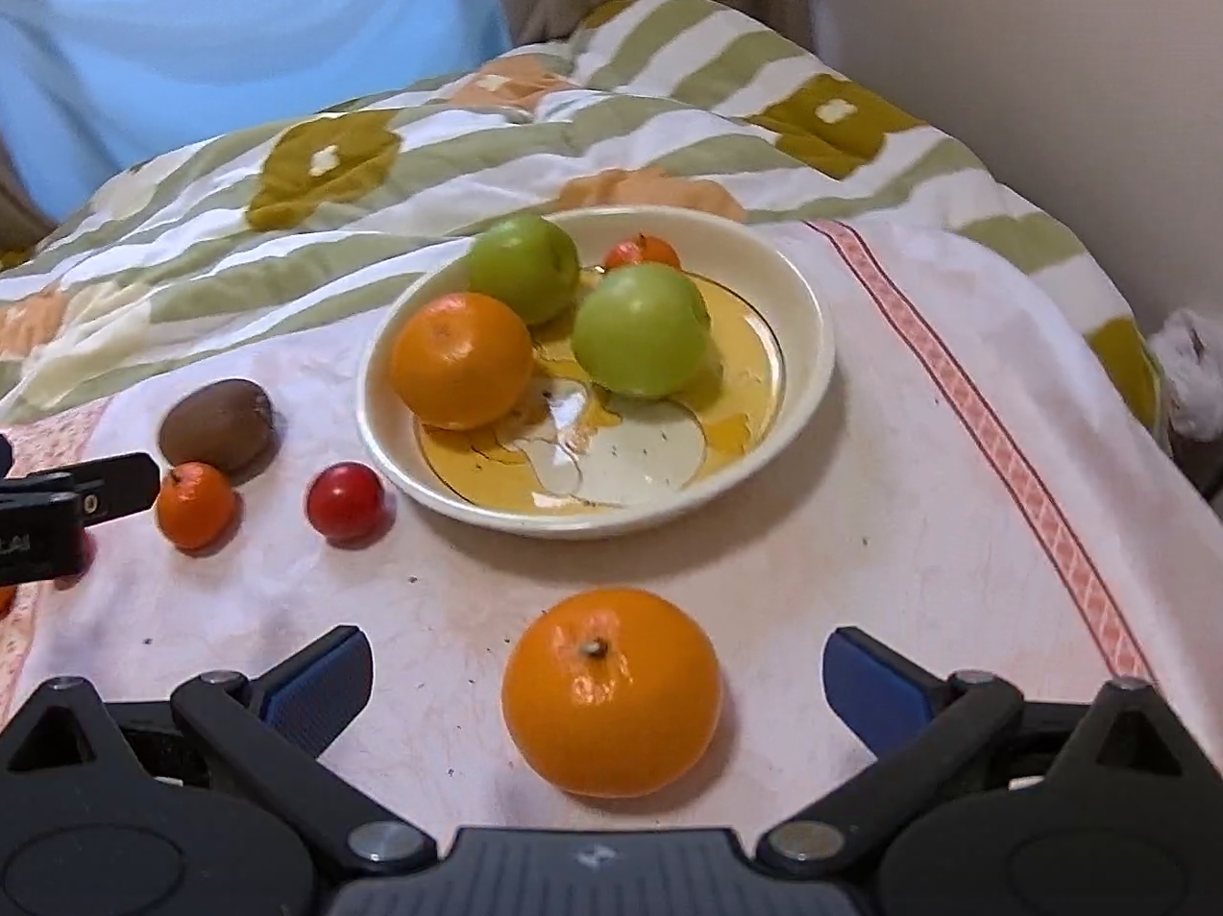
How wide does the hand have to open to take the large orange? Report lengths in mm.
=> 62 mm
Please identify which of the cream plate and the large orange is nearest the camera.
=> the large orange
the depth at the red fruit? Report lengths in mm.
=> 270 mm
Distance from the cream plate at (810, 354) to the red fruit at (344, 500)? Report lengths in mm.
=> 192 mm
